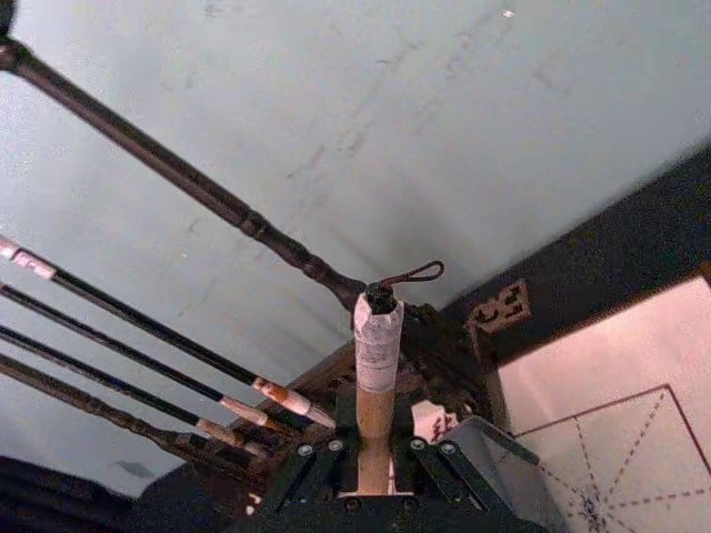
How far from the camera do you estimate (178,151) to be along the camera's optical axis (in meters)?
0.332

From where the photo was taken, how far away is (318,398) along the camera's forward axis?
318mm

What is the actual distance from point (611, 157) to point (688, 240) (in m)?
0.076

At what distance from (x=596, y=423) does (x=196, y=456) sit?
1.052 feet

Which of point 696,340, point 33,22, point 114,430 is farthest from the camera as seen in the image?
point 114,430

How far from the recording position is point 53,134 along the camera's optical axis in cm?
33.4

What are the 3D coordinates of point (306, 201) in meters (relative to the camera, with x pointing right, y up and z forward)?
(-0.038, 0.053, 0.353)

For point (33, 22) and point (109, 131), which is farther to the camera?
point (33, 22)

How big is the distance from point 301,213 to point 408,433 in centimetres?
24.0

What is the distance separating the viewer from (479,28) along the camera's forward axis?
0.839ft

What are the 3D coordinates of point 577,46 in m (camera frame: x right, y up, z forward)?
(0.133, 0.131, 0.256)

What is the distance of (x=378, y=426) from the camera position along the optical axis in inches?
5.96

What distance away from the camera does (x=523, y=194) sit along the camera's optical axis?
327 millimetres

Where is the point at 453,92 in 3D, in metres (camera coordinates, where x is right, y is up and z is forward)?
(0.065, 0.113, 0.283)

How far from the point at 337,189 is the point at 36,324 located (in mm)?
424

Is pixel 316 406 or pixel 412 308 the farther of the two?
pixel 316 406

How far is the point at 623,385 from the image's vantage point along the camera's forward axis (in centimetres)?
23.7

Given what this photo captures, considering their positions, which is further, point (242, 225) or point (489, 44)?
point (489, 44)

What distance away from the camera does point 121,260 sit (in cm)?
42.2

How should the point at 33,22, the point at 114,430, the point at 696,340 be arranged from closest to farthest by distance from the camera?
the point at 696,340, the point at 33,22, the point at 114,430

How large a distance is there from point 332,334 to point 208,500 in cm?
32.7

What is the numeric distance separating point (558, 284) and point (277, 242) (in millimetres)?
209

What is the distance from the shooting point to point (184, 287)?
44.0cm
